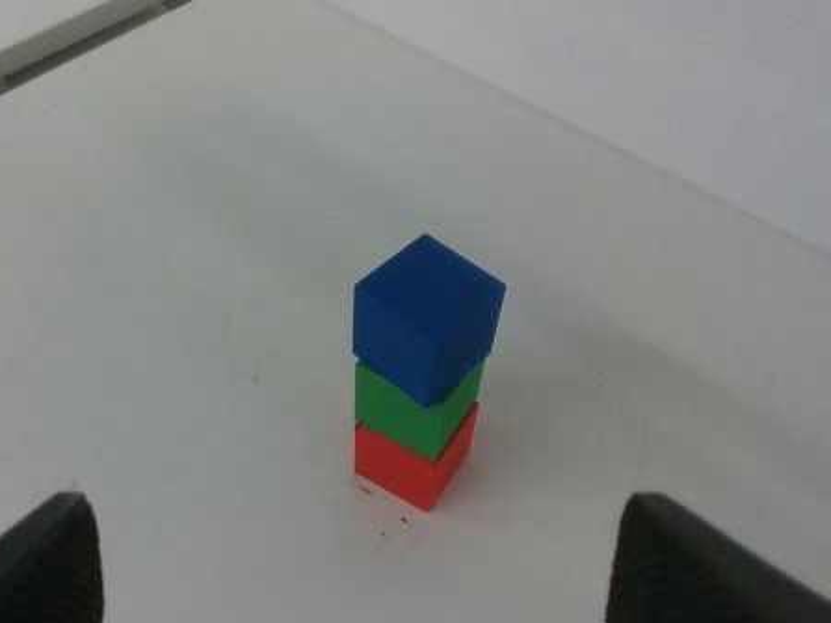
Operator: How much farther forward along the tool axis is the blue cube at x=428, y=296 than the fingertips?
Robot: 0.258 m in the pointing direction.
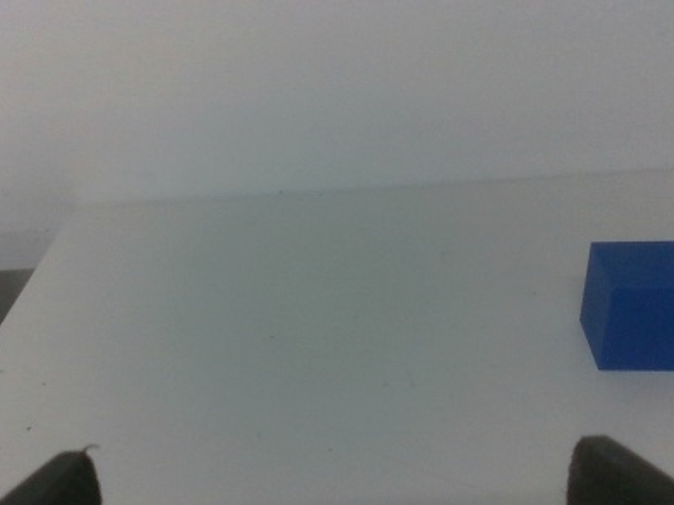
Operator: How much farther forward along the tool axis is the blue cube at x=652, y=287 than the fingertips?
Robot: 0.255 m in the pointing direction.
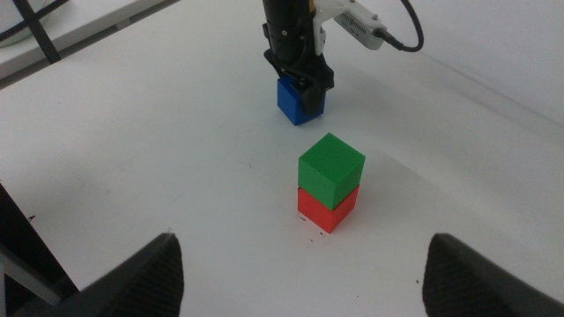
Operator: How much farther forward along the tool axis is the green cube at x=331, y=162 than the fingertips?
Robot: 0.278 m in the pointing direction.
